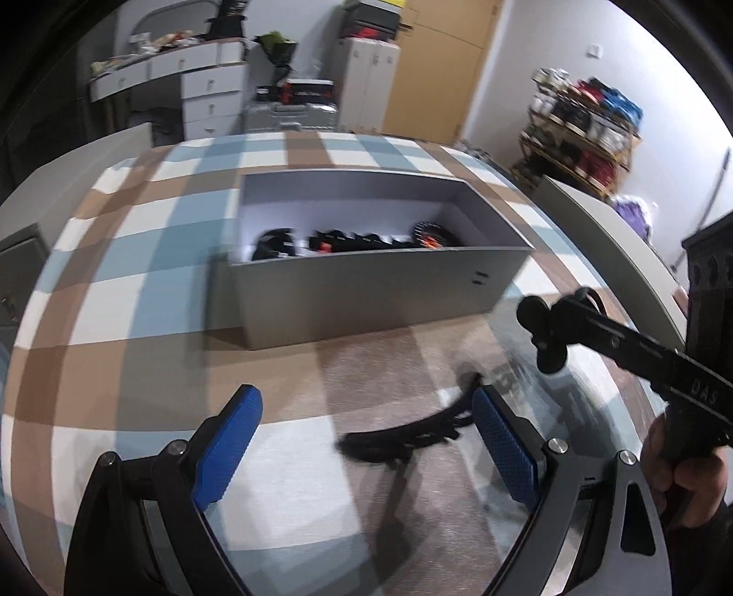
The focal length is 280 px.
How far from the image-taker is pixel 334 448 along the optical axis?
12.8 centimetres

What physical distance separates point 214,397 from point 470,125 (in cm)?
267.0

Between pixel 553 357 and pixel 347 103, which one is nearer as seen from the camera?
pixel 553 357

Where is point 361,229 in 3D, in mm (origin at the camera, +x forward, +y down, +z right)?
(228, -70, -5)

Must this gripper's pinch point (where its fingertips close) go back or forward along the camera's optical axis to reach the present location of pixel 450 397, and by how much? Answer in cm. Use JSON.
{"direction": "forward", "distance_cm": 2.7}

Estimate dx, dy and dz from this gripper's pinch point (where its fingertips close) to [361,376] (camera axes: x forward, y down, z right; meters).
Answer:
(0.027, 0.001, -0.003)

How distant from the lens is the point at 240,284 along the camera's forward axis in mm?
117

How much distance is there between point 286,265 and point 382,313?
0.225 ft

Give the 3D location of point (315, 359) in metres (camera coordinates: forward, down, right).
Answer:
(0.158, 0.026, -0.029)

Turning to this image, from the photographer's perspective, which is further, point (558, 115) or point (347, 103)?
point (347, 103)

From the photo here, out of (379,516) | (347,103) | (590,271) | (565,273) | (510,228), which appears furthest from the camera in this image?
(347,103)

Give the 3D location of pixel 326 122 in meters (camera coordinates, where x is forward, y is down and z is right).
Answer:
(1.145, -0.936, -0.200)

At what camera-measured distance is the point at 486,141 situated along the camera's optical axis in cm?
185.6

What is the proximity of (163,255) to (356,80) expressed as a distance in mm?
1543

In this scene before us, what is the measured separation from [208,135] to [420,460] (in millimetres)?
1760

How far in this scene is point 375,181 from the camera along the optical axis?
7.72 inches

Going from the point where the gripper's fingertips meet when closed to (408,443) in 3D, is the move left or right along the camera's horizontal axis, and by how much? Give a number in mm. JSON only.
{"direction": "right", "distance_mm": 22}

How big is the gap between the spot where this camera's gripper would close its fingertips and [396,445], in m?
0.04

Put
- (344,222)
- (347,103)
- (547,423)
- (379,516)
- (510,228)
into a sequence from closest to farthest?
(379,516) → (547,423) → (510,228) → (344,222) → (347,103)

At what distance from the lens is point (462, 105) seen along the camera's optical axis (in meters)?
1.80

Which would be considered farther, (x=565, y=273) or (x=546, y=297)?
(x=565, y=273)

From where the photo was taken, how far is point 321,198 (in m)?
0.20

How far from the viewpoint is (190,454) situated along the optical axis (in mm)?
63

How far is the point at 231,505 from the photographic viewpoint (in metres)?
0.10

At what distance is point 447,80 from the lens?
62.93 inches

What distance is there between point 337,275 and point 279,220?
3.96 inches

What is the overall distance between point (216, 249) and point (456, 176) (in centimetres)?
37.1
